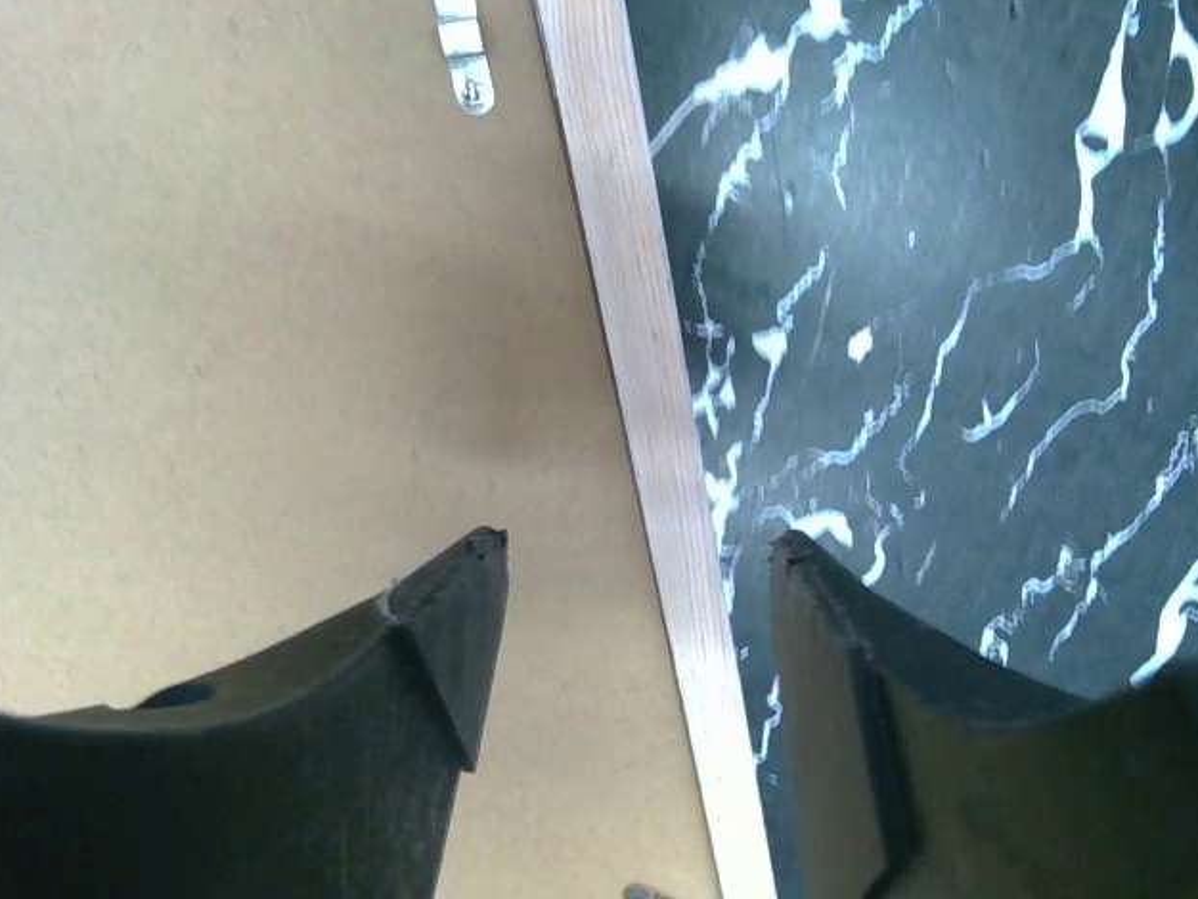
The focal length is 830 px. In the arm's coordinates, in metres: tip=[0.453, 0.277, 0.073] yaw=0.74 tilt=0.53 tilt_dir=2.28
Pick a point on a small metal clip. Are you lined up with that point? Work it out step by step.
Small metal clip: pixel (475, 75)
Going straight down, the gripper lands at: (636, 459)
Error right in the image ≈ -0.030 m
Error up in the image ≈ 0.081 m
Image right, in the arm's axes = (cos(yaw), sin(yaw)) = (cos(0.74), sin(0.74)) = (0.738, 0.674)
Image up, in the arm's axes = (-sin(yaw), cos(yaw)) = (-0.674, 0.738)
Move = error right · image right + error up · image up = -0.030 · (0.738, 0.674) + 0.081 · (-0.674, 0.738) = (-0.077, 0.040) m
Target = tip + move = (0.453, 0.277) + (-0.077, 0.040) = (0.376, 0.317) m
Length of the move = √((-0.077)² + 0.040²) = 0.087 m
Lined up (within 0.02 m)? 0.087 ≥ 0.02, so no
